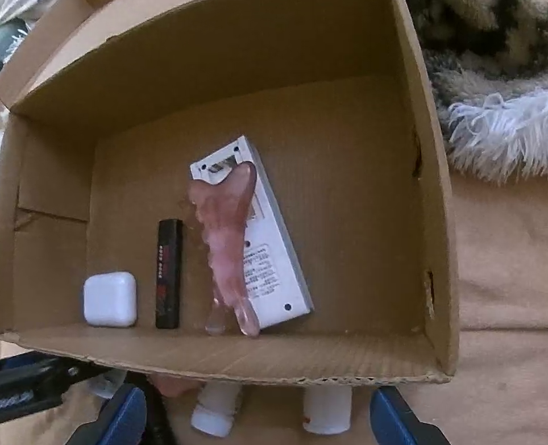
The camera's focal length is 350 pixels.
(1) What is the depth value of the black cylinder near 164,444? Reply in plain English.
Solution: 179mm from the camera.
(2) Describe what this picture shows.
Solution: An open cardboard box on a tan cloth holds a small white case, a slim black item and a pink scraper lying on a white rectangular device, with a fluffy fabric nearby and parts of a gripper at the bottom edge.
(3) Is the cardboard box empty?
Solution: No, it isn't.
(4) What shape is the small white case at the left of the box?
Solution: It is a square with rounded corners.
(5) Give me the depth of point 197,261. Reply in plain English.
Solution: Around 242mm.
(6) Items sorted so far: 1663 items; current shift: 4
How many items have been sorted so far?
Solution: So far, 1663 items have been sorted.
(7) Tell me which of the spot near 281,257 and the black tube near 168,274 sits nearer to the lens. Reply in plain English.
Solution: Closer: the spot near 281,257
